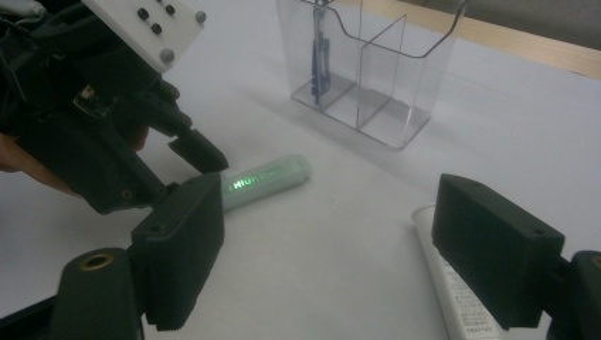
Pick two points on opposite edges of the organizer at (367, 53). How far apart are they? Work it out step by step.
Real size ≈ 13.2 cm
Opposite edges: (288, 75), (442, 75)
Size in the image = 442 - 288 = 154 px
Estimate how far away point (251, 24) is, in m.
0.42
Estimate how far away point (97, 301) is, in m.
0.05
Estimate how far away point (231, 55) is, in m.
0.38
